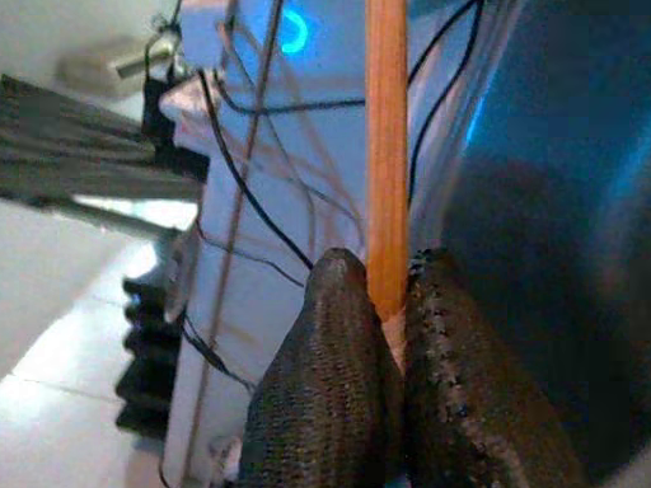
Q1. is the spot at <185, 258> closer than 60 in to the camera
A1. Yes.

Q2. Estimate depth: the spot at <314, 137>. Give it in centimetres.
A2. 58

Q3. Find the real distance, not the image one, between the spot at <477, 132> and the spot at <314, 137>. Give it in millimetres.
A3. 196

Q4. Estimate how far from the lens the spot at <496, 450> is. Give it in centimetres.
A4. 6

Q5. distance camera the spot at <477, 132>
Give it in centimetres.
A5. 46

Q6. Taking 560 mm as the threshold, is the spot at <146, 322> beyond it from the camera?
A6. Yes.

